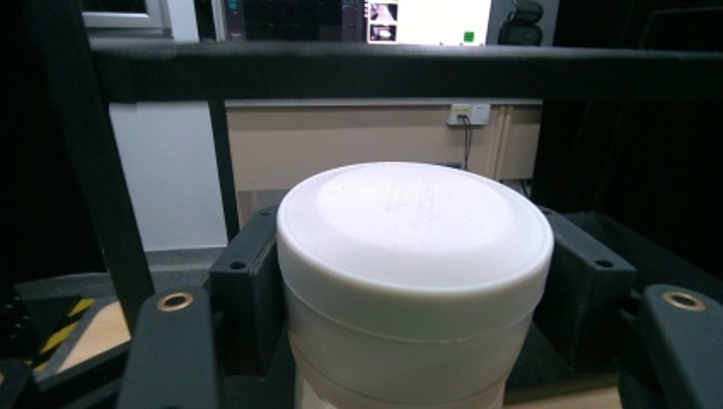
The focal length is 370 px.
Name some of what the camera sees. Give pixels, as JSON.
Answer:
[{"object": "shelf", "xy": [401, 69]}, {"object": "jar", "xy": [415, 273]}]

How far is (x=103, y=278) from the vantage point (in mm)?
1404
